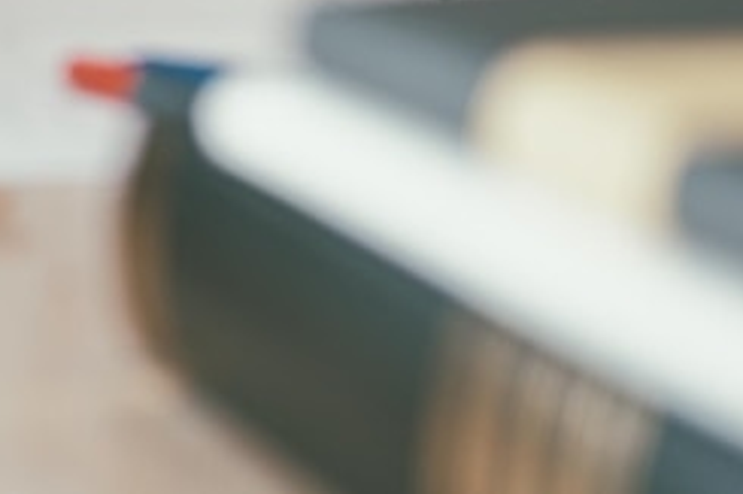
Tell me the distance between the camera and the pen on table located at 141,80. (Unit: centimeters)
109.8 centimetres.
